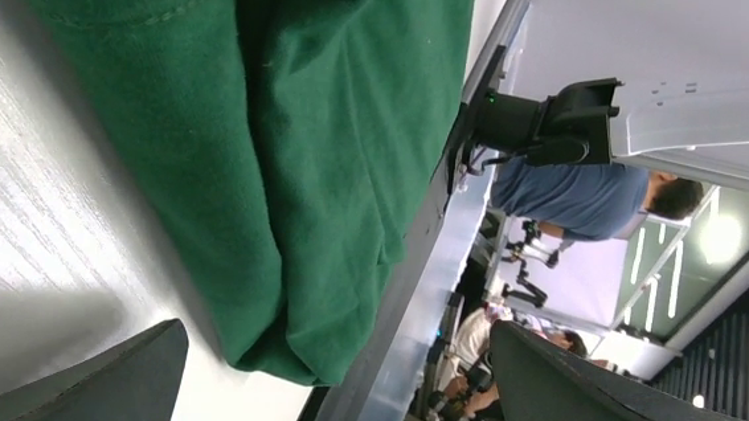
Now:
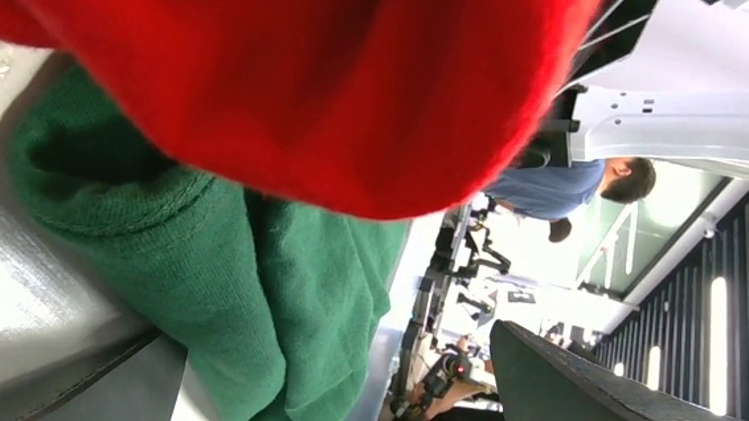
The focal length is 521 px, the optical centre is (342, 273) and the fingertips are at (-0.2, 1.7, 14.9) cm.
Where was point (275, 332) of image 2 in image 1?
[267, 206]
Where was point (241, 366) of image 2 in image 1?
[229, 238]
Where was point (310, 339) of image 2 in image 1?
[308, 232]
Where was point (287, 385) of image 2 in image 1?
[287, 300]
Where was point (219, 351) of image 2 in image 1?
[205, 214]
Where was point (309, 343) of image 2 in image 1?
[308, 238]
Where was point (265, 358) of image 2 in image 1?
[254, 232]
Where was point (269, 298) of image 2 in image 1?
[261, 159]
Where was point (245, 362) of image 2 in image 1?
[233, 232]
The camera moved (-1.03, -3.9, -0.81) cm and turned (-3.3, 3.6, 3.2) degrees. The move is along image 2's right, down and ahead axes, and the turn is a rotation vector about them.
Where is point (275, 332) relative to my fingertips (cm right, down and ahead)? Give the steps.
Match in image 1: (267, 206)
Lens distortion: small
Without the rotation = (267, 206) rotated by (3.3, -3.6, -3.2) degrees = (228, 180)
Shift in y = 180 - 332 = -152 px
Pixels from centre = 180 - 273 = -93 px
Depth = (focal length · move down - pixels from centre · move ahead) / shift = (521 · (-3.9) - (-93) · (-0.81)) / (-152) = (-2031.9 - 75.33) / (-152) = -2107.23 / (-152) = 13.9 cm
Right of the camera = (x - centre x) · depth / focal length = (275 - 342) · 13.9 / 521 = -1.8 cm
Down from the camera = (y - centre y) · depth / focal length = (332 - 273) · 13.9 / 521 = 1.6 cm
From the fingertips = (right, down, depth) - fingertips = (-1.8, 1.6, 13.9) - (-0.2, 1.7, 14.9) = (-1.6, -0.1, -1.0) cm
Is that point where the fingertips would close? yes
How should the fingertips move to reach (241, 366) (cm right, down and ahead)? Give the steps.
Match in image 1: (229, 238)
Lens distortion: small
Without the rotation = (229, 238) rotated by (3.3, -3.6, -3.2) degrees = (191, 214)
Shift in y = 214 - 366 = -152 px
Pixels from centre = 214 - 273 = -59 px
Depth = (focal length · move down - pixels from centre · move ahead) / shift = (521 · (-3.9) - (-59) · (-0.81)) / (-152) = (-2031.9 - 47.79) / (-152) = -2079.69 / (-152) = 13.7 cm
Right of the camera = (x - centre x) · depth / focal length = (241 - 342) · 13.7 / 521 = -2.7 cm
Down from the camera = (y - centre y) · depth / focal length = (366 - 273) · 13.7 / 521 = 2.4 cm
From the fingertips = (right, down, depth) - fingertips = (-2.7, 2.4, 13.7) - (-0.2, 1.7, 14.9) = (-2.5, 0.7, -1.2) cm
Is that point where the fingertips would close? maybe
